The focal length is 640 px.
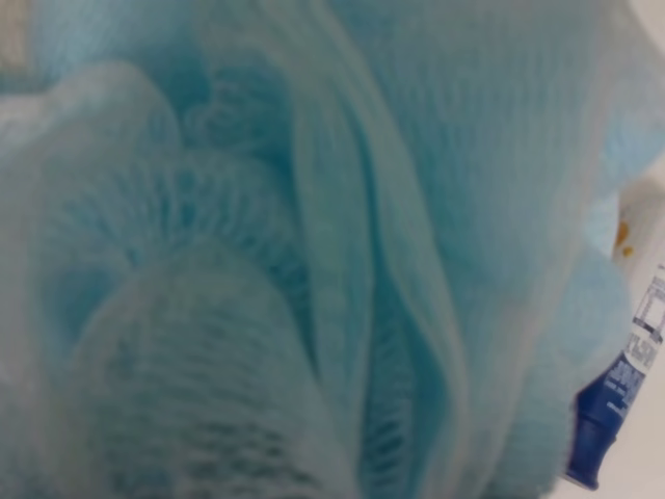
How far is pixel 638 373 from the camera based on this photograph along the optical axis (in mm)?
357

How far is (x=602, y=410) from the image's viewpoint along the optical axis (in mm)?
350

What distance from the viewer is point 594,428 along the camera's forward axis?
0.349 m

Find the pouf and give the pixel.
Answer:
(313,251)

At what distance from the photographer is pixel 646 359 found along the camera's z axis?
359 millimetres

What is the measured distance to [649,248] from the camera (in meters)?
0.369
